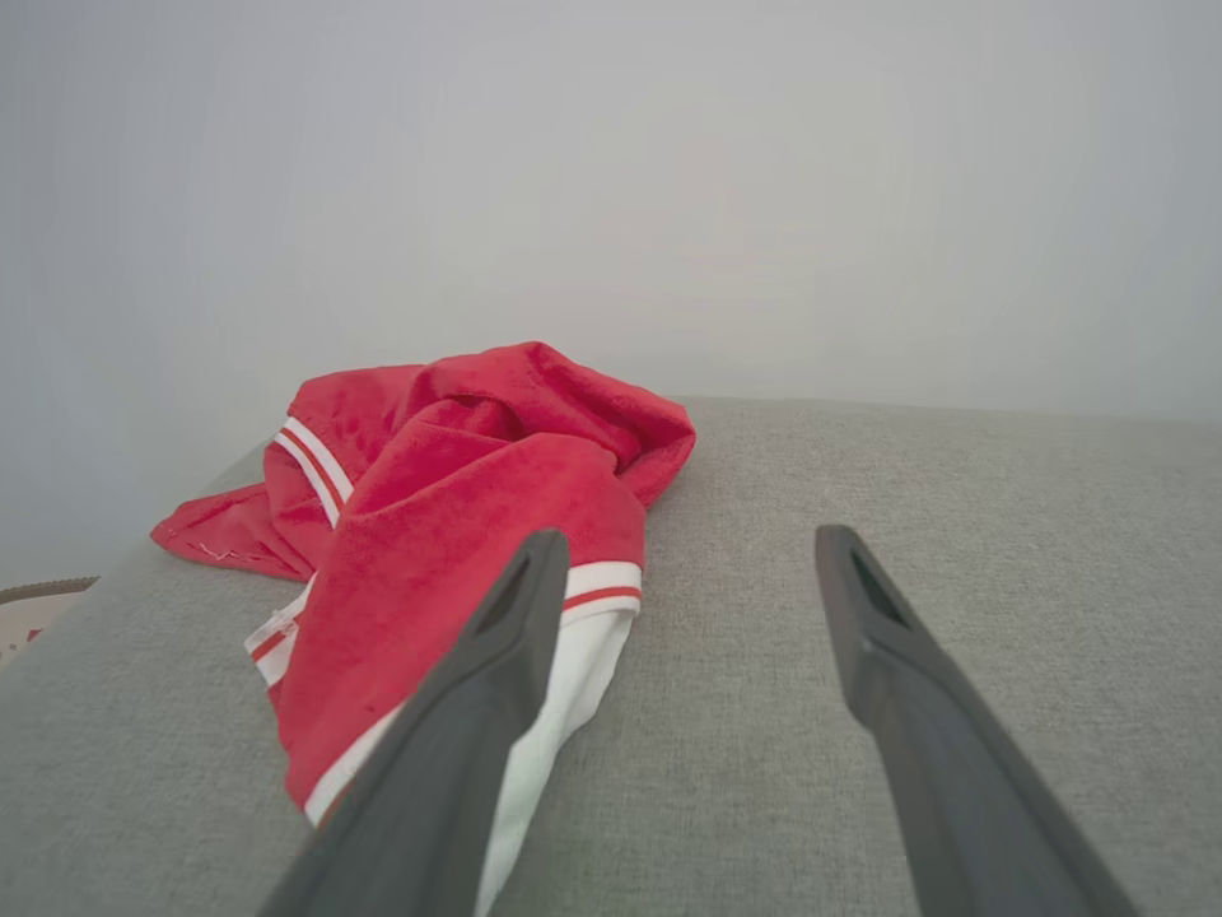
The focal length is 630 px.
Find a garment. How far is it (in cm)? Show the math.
Location: (467, 450)
Edge pixels: (286, 785), (520, 345)
Span in pixels = √((520 - 286)² + (785 - 345)²) = 498 px
Real span ≈ 18.5 cm
Depth = focal length · real span / span in pixels = 630 · 18.5 / 498 = 23.4 cm
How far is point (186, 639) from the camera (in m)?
0.256
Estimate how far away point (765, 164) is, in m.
0.537
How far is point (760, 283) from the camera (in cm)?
59.1
